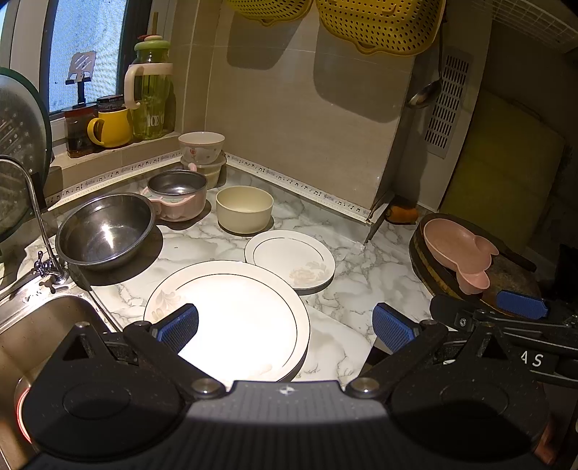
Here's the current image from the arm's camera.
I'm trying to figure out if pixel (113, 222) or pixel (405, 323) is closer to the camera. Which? Pixel (405, 323)
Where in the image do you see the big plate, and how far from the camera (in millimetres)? (234, 317), 337 millimeters
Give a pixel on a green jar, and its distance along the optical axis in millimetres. (151, 89), 494 millimeters
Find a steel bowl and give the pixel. (104, 225)
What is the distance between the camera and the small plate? ~476 millimeters
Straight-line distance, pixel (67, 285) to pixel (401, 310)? ~573 millimeters
